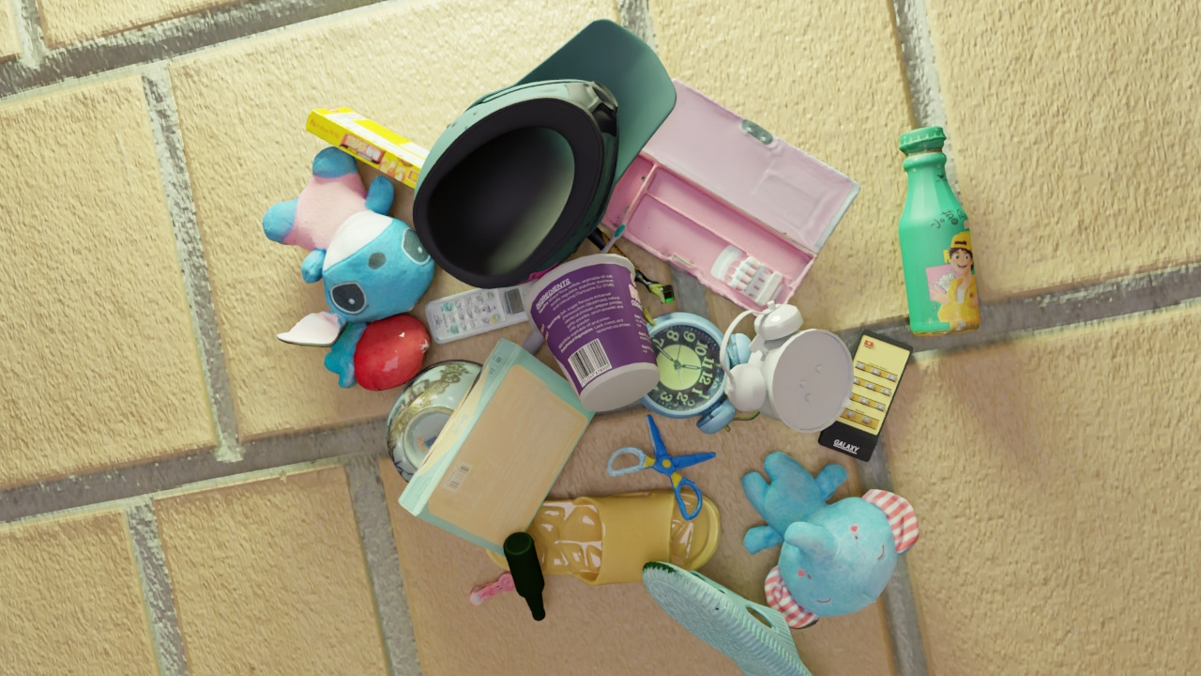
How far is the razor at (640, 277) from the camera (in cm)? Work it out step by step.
Edges: (590, 233), (674, 300)
Actual size across the line of sight ≈ 11.7 cm
Size in the image = √((674 − 590)² + (300 − 233)²) = 107 px
Focal length ≈ 860 px
Distance from the camera = focal length × actual size ÷ size in the image = 860 × 11.7 ÷ 107 = 94.0 cm
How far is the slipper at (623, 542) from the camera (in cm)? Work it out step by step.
Edges: (527, 532), (720, 514)
Actual size across the line of sight ≈ 21.0 cm
Size in the image = √((720 − 527)² + (532 − 514)²) = 194 px
Distance from the camera = focal length × actual size ÷ size in the image = 860 × 21.0 ÷ 194 = 93.1 cm
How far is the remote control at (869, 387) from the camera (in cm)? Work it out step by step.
Edges: (888, 336), (842, 453)
Actual size across the line of sight ≈ 13.5 cm
Size in the image = √((888 − 842)² + (453 − 336)²) = 126 px
Distance from the camera = focal length × actual size ÷ size in the image = 860 × 13.5 ÷ 126 = 92.1 cm
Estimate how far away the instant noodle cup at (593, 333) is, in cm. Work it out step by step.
Edges: (574, 259), (610, 411)
Actual size across the line of sight ≈ 15.7 cm
Size in the image = √((610 − 574)² + (411 − 259)²) = 156 px
Distance from the camera = focal length × actual size ÷ size in the image = 860 × 15.7 ÷ 156 = 86.6 cm
